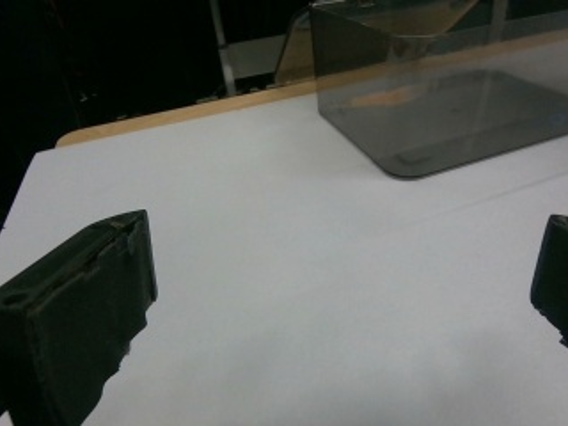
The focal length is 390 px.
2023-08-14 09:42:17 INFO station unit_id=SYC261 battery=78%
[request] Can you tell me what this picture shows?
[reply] A robot gripper's two dark fingers are held over a mostly empty white surface, with a transparent grey container towards the back.
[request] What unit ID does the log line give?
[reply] The unit ID in the log line is SYC261.
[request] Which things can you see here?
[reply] A see-through grey container, a white-covered table with a wooden edge, and two dark gripper fingers.
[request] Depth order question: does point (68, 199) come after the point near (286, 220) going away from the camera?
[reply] Yep.
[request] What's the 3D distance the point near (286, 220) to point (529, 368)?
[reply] About 0.155 m.
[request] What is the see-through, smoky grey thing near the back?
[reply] A clear plastic container
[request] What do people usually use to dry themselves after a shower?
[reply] A towel
